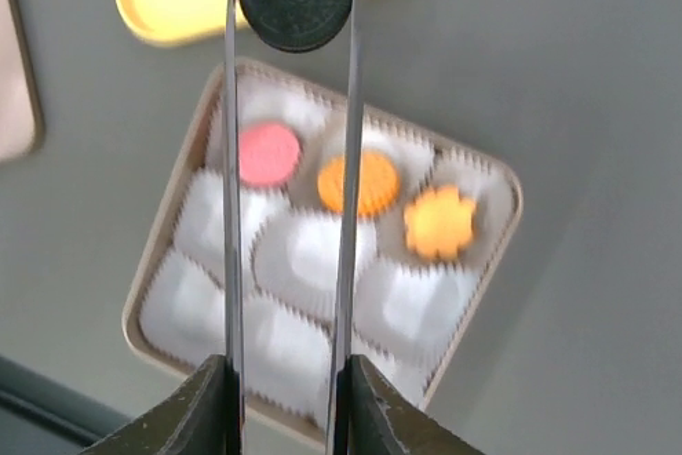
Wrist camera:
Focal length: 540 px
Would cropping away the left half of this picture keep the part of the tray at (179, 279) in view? No.
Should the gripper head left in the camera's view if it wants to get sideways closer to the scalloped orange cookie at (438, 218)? No.
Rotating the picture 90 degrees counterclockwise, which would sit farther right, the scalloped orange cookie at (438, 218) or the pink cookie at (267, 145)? The scalloped orange cookie.
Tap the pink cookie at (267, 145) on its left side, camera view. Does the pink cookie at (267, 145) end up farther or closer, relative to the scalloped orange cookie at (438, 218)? Closer.
